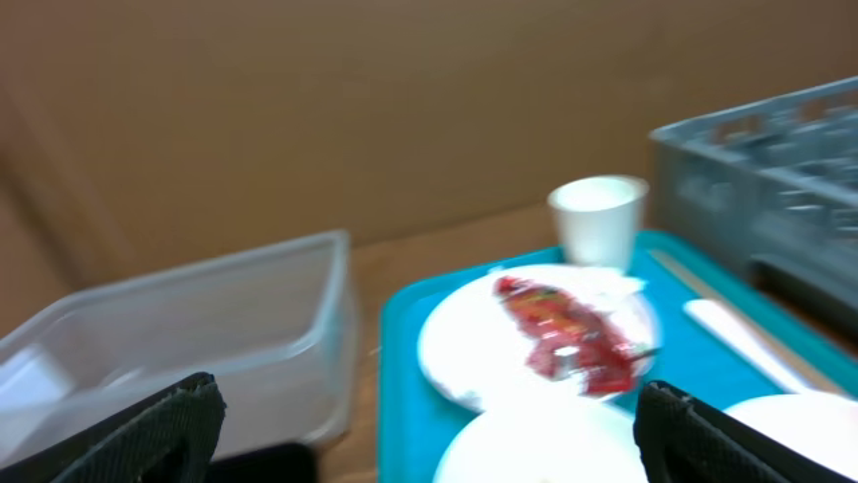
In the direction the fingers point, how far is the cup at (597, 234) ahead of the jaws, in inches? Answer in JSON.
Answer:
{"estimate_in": 11.1}
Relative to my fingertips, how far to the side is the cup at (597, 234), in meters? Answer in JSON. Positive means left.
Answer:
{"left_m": -0.149}
